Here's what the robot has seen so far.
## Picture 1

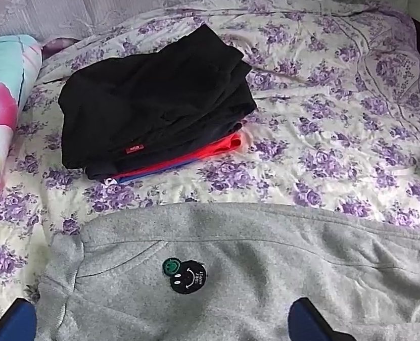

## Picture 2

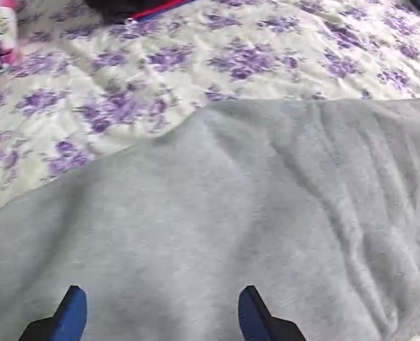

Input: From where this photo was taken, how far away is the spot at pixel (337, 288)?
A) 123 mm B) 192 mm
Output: B
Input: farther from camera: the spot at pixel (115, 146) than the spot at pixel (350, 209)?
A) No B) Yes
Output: B
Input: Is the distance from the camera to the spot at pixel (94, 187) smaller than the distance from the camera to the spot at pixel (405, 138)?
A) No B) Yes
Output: B
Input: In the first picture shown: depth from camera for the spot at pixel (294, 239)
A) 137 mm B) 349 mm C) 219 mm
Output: B
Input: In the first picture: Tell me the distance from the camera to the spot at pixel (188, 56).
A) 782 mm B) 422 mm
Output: B
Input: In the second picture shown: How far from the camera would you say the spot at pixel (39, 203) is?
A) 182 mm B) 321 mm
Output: A
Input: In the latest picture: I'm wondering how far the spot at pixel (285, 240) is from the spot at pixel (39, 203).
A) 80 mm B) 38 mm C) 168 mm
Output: C
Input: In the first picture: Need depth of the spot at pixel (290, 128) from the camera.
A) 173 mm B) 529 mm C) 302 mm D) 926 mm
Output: B
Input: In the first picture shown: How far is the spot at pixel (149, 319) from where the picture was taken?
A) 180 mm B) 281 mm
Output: B
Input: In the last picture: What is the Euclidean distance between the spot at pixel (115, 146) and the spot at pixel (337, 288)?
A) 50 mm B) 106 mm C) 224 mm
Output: C
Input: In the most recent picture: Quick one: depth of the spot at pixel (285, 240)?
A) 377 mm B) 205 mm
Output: B
